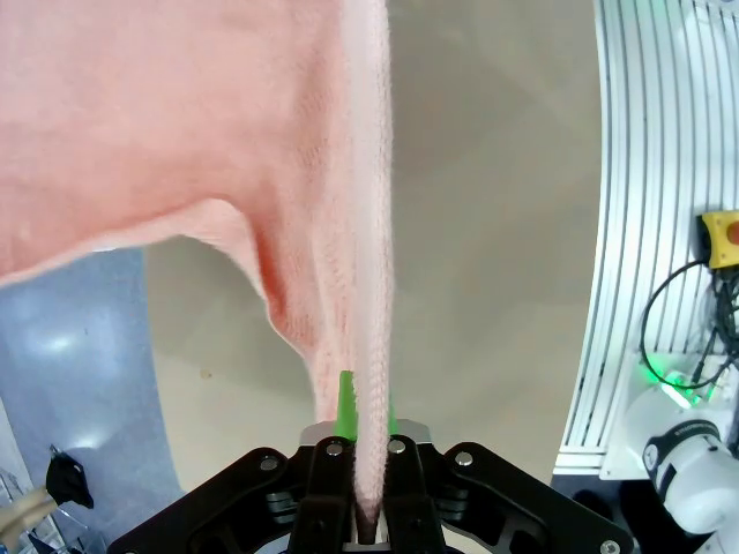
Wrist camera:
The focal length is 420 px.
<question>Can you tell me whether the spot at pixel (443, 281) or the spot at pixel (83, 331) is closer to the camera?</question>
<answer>the spot at pixel (443, 281)</answer>
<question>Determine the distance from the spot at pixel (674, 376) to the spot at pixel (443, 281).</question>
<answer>43.4 centimeters</answer>
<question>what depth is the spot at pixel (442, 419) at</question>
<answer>49.6 centimeters</answer>
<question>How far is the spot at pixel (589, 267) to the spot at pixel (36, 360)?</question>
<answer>278.7 centimeters</answer>
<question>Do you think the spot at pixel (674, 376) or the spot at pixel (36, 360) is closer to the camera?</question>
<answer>the spot at pixel (674, 376)</answer>
